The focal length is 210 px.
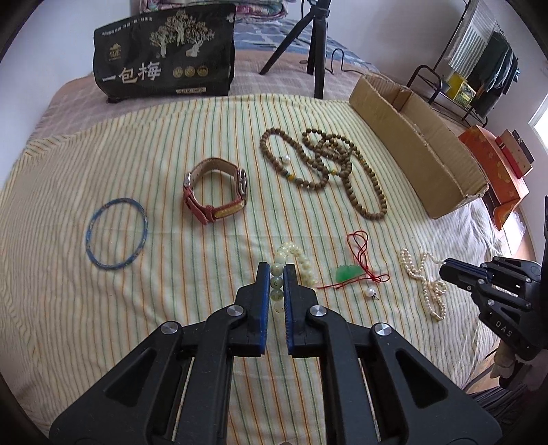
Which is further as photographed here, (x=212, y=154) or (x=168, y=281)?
(x=212, y=154)

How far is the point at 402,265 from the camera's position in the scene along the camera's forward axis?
188 millimetres

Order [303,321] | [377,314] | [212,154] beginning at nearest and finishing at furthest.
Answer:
1. [303,321]
2. [377,314]
3. [212,154]

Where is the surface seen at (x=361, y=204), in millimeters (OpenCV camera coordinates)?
(93, -12, 213)

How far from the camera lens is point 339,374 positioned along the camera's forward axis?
4.6 cm

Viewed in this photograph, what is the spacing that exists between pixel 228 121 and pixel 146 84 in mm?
161

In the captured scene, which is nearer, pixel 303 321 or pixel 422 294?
pixel 303 321

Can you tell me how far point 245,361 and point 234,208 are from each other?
0.402ft

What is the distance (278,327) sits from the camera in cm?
14.4

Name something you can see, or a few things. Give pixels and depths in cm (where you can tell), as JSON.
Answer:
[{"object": "pale bracelet", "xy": [277, 268]}, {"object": "black foil snack bag", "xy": [164, 51], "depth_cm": 20.0}]

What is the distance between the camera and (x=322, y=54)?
0.265 meters

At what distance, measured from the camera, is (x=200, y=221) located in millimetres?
172

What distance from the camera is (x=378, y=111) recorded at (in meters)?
0.260

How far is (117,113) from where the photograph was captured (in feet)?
0.743

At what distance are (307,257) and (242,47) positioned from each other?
0.599m

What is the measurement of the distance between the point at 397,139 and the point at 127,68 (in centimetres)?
41.4

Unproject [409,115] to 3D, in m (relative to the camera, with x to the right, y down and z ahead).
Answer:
(0.291, -0.218, 0.350)

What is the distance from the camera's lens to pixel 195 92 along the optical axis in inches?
10.30
